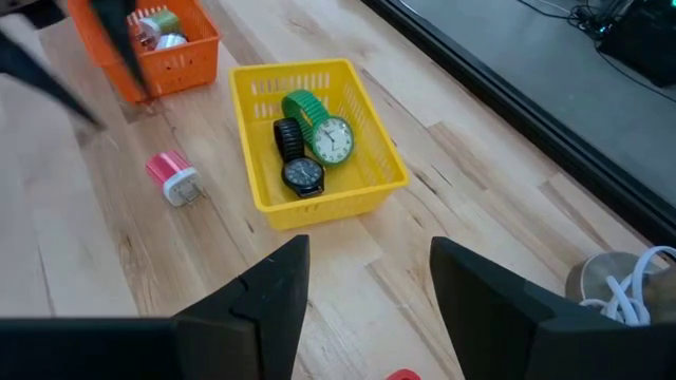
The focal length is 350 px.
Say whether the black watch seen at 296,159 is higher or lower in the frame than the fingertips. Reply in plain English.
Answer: The black watch seen at 296,159 is higher in the frame.
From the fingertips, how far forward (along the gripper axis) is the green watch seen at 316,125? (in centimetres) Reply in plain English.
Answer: Depth-wise, along the approach, the green watch seen at 316,125 lies in front of the fingers by 20.6 centimetres.
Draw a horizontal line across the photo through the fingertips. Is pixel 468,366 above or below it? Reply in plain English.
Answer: In the photo, pixel 468,366 is below the fingertips.
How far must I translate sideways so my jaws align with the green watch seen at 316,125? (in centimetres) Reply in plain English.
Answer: Relative to the jaws, the side-to-side position of the green watch seen at 316,125 is 3.1 centimetres to the left.
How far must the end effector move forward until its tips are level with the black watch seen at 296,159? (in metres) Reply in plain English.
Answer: Looking down the gripper's axis, the fingertips are behind the black watch seen at 296,159 by 0.197 metres.
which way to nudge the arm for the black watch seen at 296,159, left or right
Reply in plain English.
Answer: To bring the tool in line with the black watch seen at 296,159, nudge it left.
